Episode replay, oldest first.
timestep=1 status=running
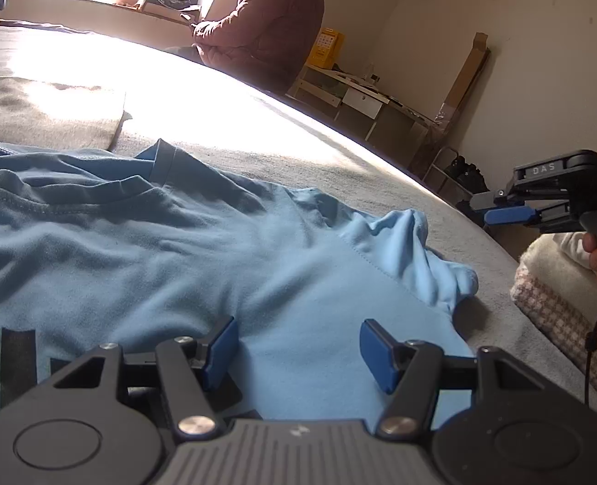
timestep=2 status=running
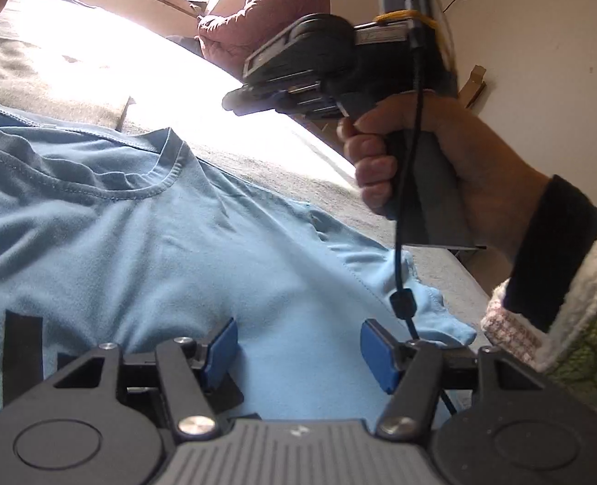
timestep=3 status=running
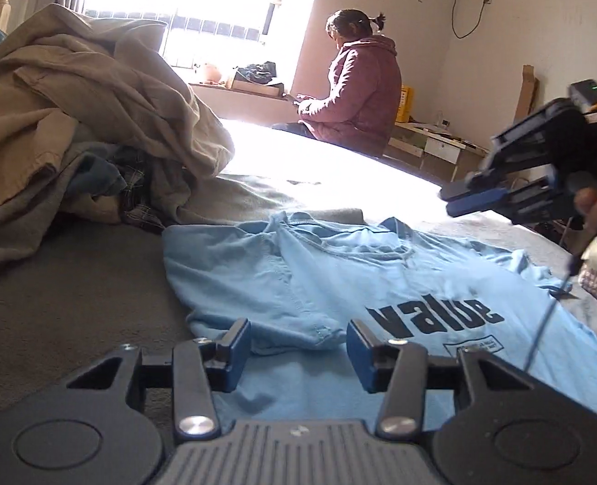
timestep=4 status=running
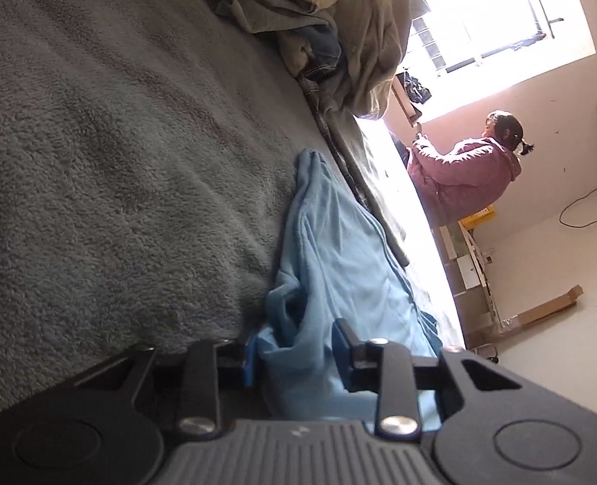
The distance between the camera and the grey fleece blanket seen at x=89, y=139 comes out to 0.105 meters.
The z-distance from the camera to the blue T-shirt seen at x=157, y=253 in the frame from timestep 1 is 0.175 meters.
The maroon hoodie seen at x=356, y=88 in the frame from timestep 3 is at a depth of 1.290 meters.
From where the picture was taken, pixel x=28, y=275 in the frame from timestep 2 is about 0.100 meters away.
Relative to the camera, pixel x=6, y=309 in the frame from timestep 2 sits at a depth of 0.083 meters.
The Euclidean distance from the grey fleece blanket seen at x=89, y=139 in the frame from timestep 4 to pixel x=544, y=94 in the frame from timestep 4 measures 2.784 meters.
